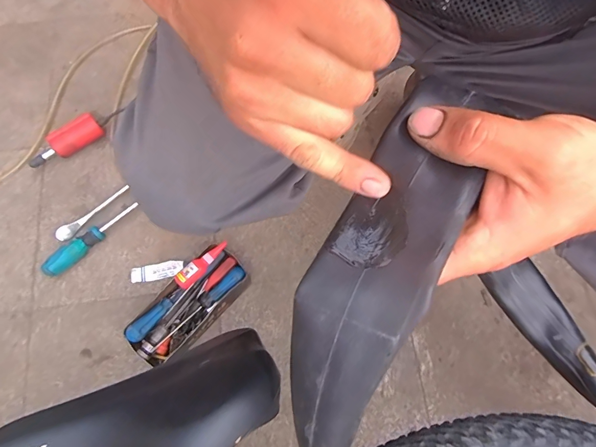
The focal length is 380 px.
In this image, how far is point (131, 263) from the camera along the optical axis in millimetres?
641

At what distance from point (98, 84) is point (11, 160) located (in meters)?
0.210

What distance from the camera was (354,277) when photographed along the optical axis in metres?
0.183

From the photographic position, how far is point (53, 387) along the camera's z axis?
56.8 cm

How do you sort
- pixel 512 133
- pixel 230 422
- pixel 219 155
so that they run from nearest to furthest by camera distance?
pixel 512 133
pixel 230 422
pixel 219 155

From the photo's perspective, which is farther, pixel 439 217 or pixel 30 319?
pixel 30 319

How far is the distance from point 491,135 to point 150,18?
0.832 m

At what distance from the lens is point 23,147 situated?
2.282 feet

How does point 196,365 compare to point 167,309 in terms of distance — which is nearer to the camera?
point 196,365

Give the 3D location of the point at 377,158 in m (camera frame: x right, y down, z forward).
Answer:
(0.041, -0.034, 0.199)

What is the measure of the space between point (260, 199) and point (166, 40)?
0.569ft

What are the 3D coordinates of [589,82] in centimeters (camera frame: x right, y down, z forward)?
(25.7, -12.5, 33.7)

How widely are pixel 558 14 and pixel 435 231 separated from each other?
22.9 cm

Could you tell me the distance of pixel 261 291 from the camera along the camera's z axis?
0.628 meters

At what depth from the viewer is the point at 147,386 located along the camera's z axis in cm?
32.0

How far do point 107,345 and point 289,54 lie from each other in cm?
59.5

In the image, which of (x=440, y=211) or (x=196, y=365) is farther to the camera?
(x=196, y=365)

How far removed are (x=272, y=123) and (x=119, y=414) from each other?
0.839 ft

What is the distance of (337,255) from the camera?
7.47 inches

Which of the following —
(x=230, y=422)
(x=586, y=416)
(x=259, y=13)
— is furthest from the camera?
(x=586, y=416)

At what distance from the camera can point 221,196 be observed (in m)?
0.338

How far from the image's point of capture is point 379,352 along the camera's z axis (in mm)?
183

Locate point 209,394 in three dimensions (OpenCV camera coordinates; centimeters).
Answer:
(-6.7, 12.9, 28.8)
